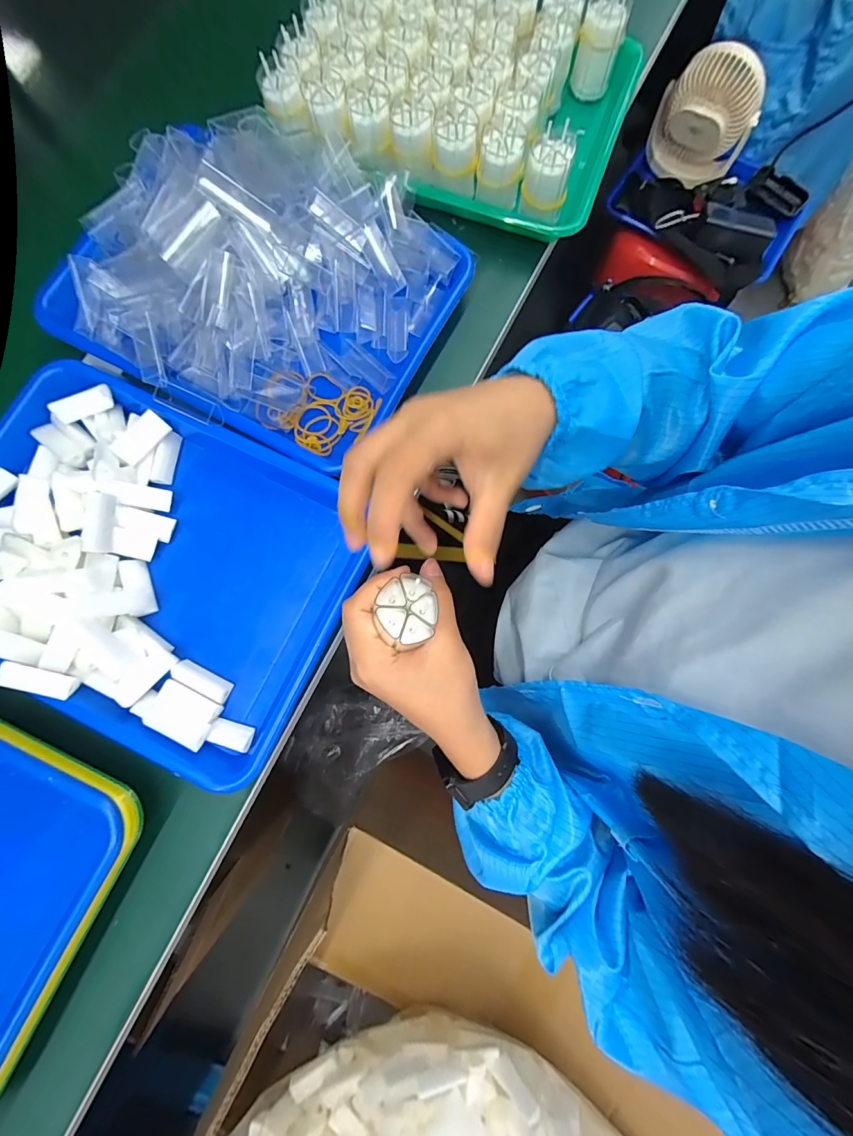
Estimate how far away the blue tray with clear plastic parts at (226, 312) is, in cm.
36.6
